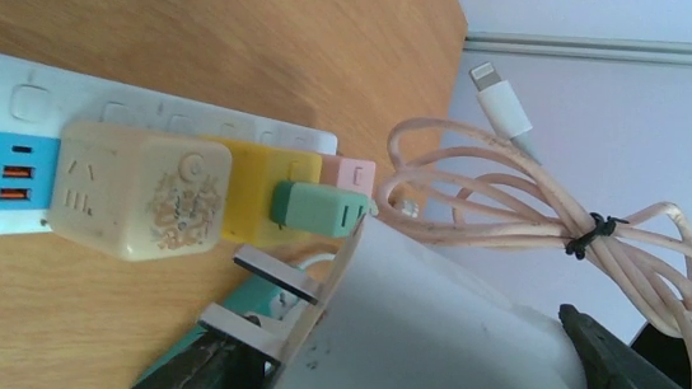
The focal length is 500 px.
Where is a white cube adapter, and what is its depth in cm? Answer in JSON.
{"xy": [414, 370], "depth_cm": 7.3}
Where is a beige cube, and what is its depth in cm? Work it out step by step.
Pixel: (140, 193)
Opposite edges: (128, 260), (149, 129)
Span in the image = sqrt((149 - 128)^2 + (260 - 129)^2) = 133 px
Real span ≈ 5.7 cm
Distance from the camera = focal length * real span / span in the image = 500 * 5.7 / 133 = 21.4 cm
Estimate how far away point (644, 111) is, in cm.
78.6
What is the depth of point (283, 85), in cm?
42.8
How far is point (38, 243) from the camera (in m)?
0.261
